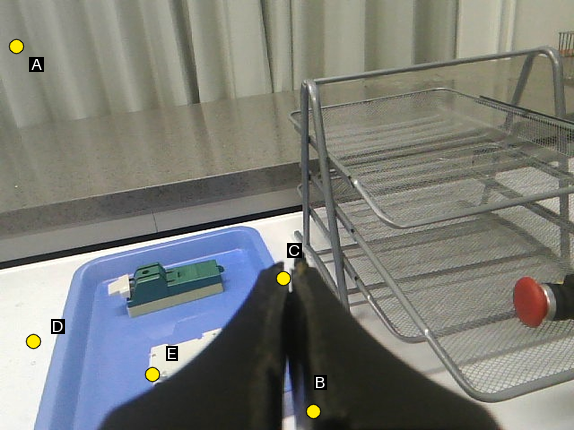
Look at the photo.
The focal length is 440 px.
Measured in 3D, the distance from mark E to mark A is 109.4 centimetres.
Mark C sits 11.6 centimetres from the camera.
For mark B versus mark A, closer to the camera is mark B.
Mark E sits 41.7 centimetres from the camera.
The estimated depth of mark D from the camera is 53.4 centimetres.
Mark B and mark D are 57.9 centimetres apart.
